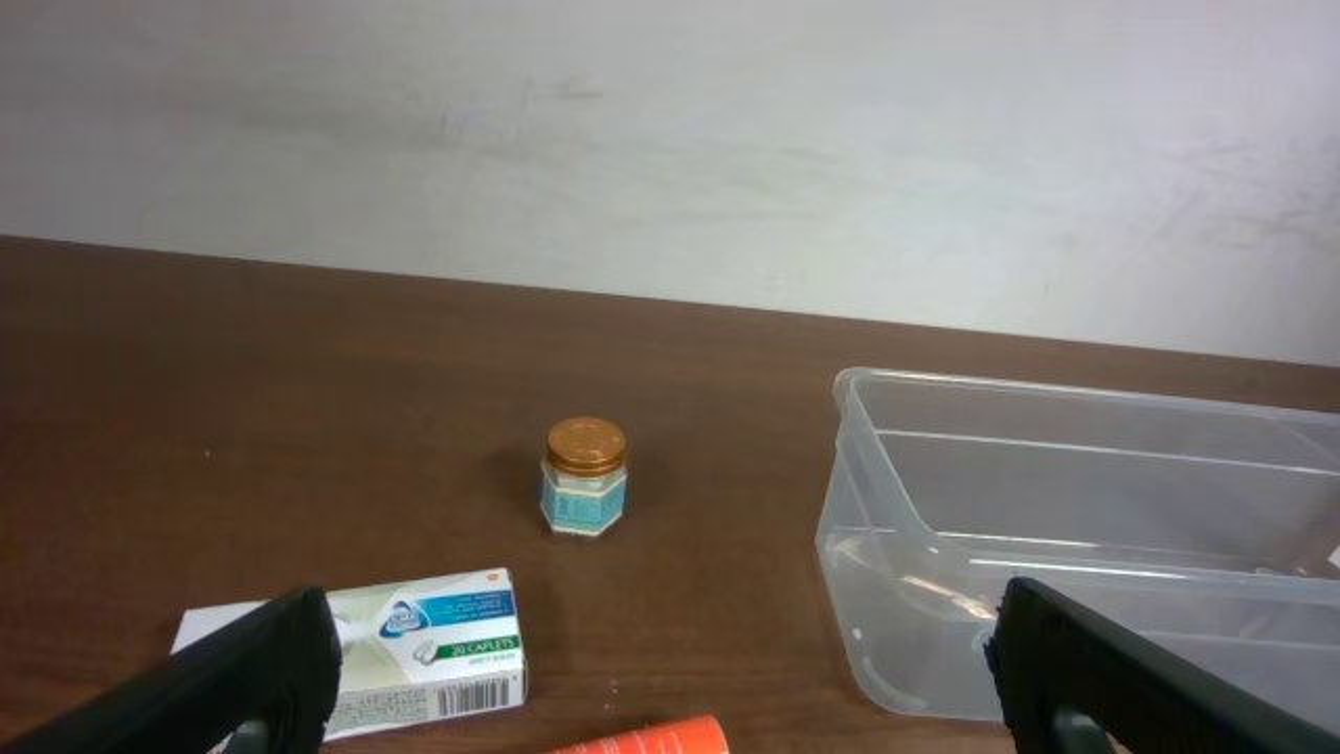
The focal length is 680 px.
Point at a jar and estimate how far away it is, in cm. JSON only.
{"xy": [589, 447], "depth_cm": 33.6}
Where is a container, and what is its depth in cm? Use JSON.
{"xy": [1152, 501], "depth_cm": 37.3}
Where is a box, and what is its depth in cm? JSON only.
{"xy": [430, 631], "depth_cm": 26.0}
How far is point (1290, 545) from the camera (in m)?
0.387
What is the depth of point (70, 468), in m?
0.352
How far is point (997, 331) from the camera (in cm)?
67.2
